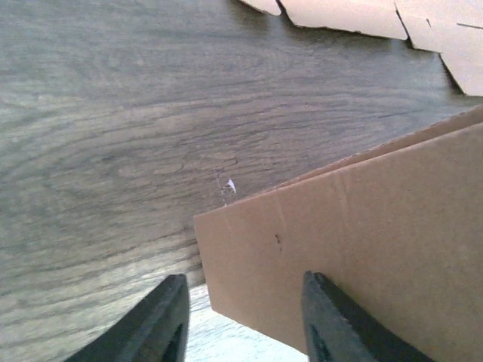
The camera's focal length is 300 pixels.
Is the gripper more to the left than the paper box seen at (x=386, y=220) is?
Yes
